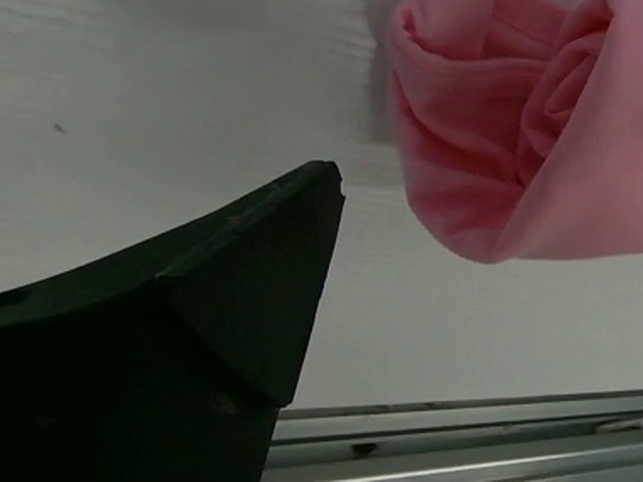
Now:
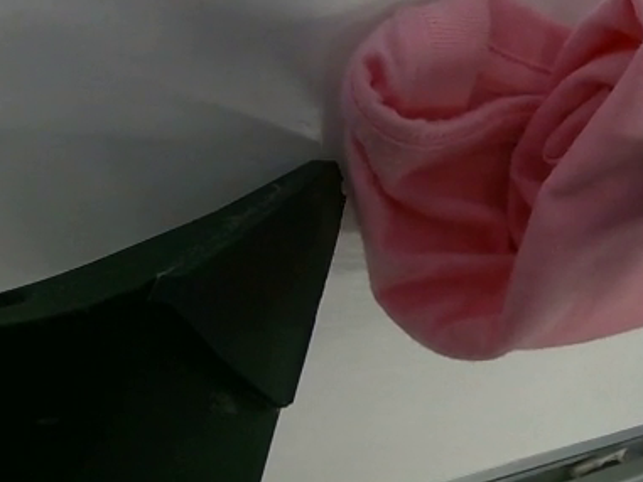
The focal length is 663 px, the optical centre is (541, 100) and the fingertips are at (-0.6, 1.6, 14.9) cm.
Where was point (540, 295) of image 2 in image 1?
[537, 220]
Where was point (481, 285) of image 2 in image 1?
[489, 204]
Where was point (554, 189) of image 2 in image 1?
[554, 139]
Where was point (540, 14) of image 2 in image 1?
out of view
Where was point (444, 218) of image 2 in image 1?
[462, 146]
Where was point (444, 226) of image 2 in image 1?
[462, 152]
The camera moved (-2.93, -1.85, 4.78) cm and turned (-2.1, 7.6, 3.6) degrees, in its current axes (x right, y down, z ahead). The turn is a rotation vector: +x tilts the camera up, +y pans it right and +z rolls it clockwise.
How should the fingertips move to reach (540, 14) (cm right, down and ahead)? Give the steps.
Match in image 1: out of view, so can't triangulate
Depth ≈ 15.2 cm
Right of the camera = (x - centre x) · depth / focal length = (540 - 541) · 15.2 / 663 = 0.0 cm
Down from the camera = (y - centre y) · depth / focal length = (14 - 100) · 15.2 / 663 = -2.0 cm
Offset = (right, down, depth) - fingertips = (0.0, -2.0, 15.2) - (-0.6, 1.6, 14.9) = (0.6, -3.6, 0.3) cm
Is that point where the fingertips would close? no
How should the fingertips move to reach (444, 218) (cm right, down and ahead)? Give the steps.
Match in image 1: (462, 146)
Lens distortion: small
Without the rotation = (462, 146) rotated by (2.1, -7.6, -3.6) degrees = (374, 130)
Parallax in y = 130 - 218 = -88 px
Pixels from centre = 130 - 100 = 30 px
Depth = (focal length · move down - pixels from centre · move ahead) / parallax = (663 · (-1.85) - 30 · 4.78) / (-88) = (-1226.55 - 143.4) / (-88) = -1369.95 / (-88) = 15.6 cm
Right of the camera = (x - centre x) · depth / focal length = (444 - 541) · 15.6 / 663 = -2.3 cm
Down from the camera = (y - centre y) · depth / focal length = (218 - 100) · 15.6 / 663 = 2.8 cm
Offset = (right, down, depth) - fingertips = (-2.3, 2.8, 15.6) - (-0.6, 1.6, 14.9) = (-1.7, 1.2, 0.7) cm
Is that point where the fingertips would close? maybe
